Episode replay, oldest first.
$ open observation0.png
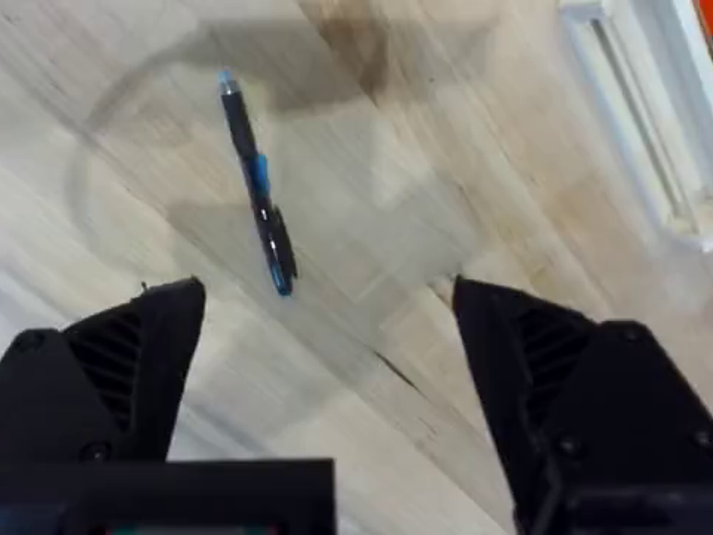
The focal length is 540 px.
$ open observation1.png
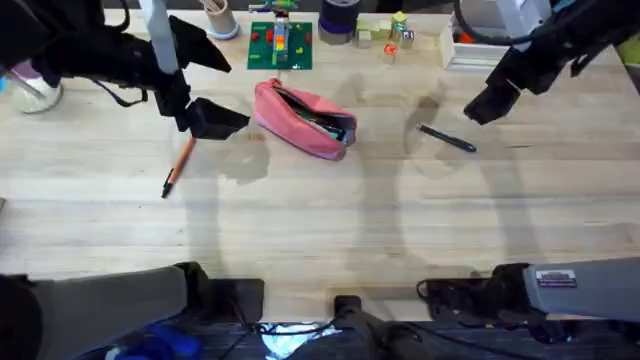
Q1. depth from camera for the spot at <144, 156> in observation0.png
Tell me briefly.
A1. About 11.7 in from the camera.

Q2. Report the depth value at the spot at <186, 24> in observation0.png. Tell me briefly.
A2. 10.9 in or so.

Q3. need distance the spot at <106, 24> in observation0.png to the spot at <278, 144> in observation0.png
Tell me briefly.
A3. roughly 4.2 in

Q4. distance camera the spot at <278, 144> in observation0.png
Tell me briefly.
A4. That's 12.3 in.

